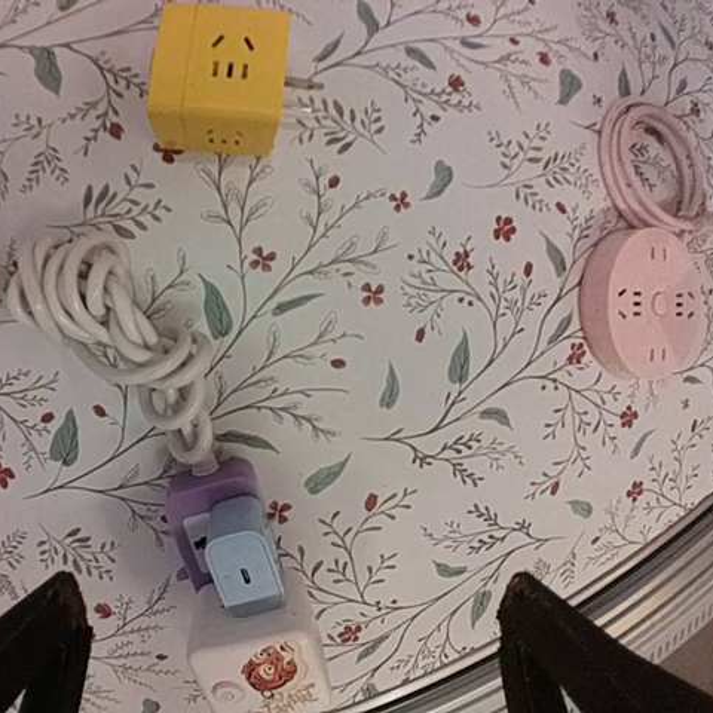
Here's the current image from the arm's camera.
The purple power strip has a depth from the camera of 24 centimetres.
With respect to the fingers, the purple power strip is located on the left.
The displacement from the fingertips to the small yellow cube plug near (217, 75) in the end-effector frame is 3 centimetres left, 11 centimetres up and 16 centimetres forward.
To reach the light blue plug near (241, 556), the hand has to go left.
Along the camera's viewing axis, the light blue plug near (241, 556) is 20 centimetres out.
